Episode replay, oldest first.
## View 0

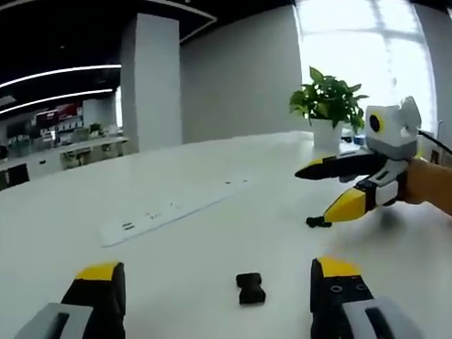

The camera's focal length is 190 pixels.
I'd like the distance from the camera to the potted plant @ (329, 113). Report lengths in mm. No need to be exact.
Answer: 666
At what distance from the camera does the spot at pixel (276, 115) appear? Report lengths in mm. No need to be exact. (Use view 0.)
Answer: 2427
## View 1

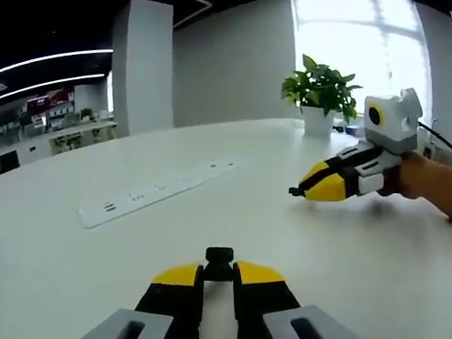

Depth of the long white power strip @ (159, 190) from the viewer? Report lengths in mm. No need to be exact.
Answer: 275
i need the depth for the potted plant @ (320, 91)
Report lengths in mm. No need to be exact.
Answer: 663
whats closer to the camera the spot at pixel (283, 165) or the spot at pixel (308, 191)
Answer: spot at pixel (308, 191)
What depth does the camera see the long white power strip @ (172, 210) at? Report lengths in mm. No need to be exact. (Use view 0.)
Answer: 272
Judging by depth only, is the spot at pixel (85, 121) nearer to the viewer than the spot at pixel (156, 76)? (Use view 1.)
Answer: No
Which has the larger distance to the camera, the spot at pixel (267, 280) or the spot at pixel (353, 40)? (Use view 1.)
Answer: spot at pixel (353, 40)
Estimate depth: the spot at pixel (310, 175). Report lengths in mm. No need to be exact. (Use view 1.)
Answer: 235
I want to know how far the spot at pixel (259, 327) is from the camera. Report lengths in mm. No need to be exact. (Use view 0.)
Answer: 98
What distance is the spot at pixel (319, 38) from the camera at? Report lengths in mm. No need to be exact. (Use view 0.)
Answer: 1800
